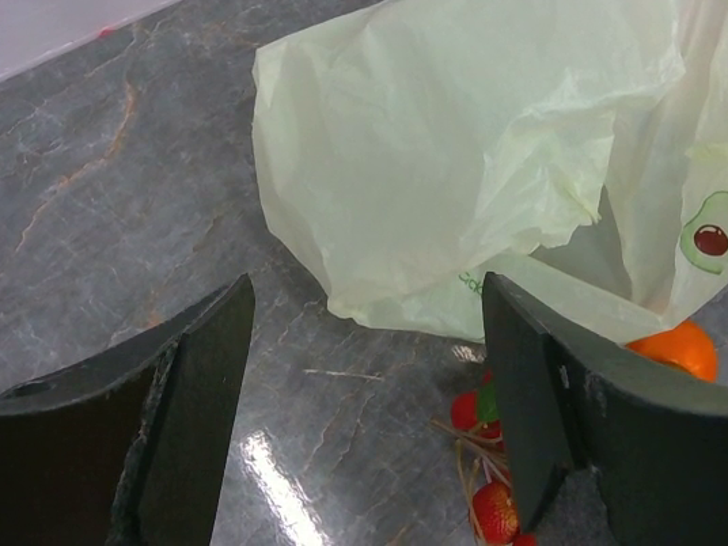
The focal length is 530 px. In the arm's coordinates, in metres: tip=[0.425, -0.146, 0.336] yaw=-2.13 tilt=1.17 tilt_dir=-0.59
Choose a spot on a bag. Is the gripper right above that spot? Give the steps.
Bag: pixel (545, 117)
Where the gripper would land: (344, 352)
Gap right in the image ≈ 0.109 m
Gap up in the image ≈ 0.120 m
Image right, in the arm's axes = (cos(yaw), sin(yaw)) = (cos(-2.13), sin(-2.13)) = (-0.531, -0.848)
Image up, in the arm's axes = (-sin(yaw), cos(yaw)) = (0.848, -0.531)
Move = gap right × image right + gap up × image up = 0.109 × (-0.531, -0.848) + 0.120 × (0.848, -0.531) = (0.044, -0.156) m
Target = tip + move = (0.425, -0.146) + (0.044, -0.156) = (0.469, -0.302) m
Distance to move = √(0.044² + (-0.156)²) = 0.162 m
Lined up (within 0.02 m)? 0.162 ≥ 0.02, so no
